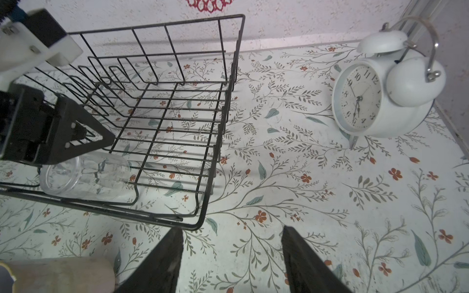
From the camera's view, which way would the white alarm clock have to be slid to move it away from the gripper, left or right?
Right
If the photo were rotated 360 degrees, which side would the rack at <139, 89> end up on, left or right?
Left
